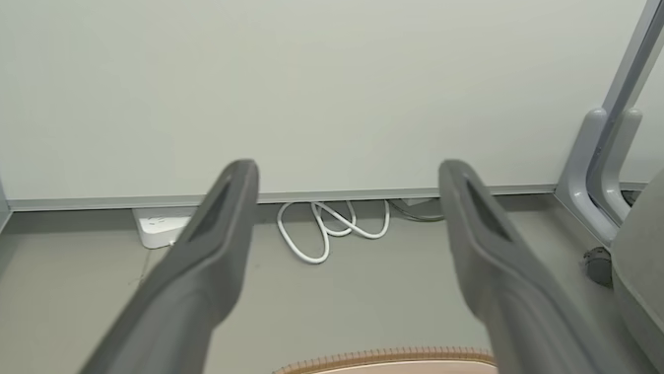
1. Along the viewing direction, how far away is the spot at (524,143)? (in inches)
Depth: 31.9 in.
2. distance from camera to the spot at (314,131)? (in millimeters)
The camera is 726 mm from the spot at (314,131).
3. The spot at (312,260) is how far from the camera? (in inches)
30.8 in from the camera.
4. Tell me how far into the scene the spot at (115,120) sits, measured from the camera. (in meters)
The depth is 0.665 m.
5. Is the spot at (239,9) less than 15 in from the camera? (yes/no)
No
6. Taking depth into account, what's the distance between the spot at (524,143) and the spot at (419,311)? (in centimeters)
It's about 34.0 cm.
